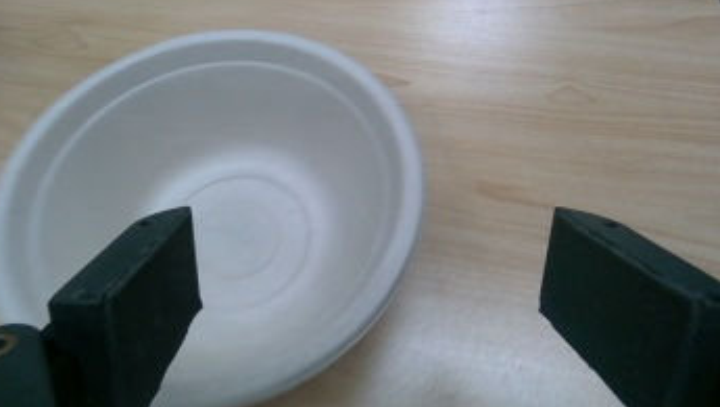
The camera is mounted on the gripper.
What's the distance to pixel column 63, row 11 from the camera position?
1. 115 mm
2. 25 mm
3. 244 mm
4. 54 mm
3.

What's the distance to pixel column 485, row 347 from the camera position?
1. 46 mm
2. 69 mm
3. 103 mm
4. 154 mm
4.

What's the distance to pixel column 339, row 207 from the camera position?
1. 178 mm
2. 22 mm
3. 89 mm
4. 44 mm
1.

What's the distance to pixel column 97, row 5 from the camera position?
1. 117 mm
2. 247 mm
2.

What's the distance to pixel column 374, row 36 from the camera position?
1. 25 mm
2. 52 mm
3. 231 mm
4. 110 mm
3.

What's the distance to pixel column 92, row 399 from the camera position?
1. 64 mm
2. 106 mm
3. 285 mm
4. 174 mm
1.

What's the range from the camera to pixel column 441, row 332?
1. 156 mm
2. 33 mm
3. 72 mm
1.

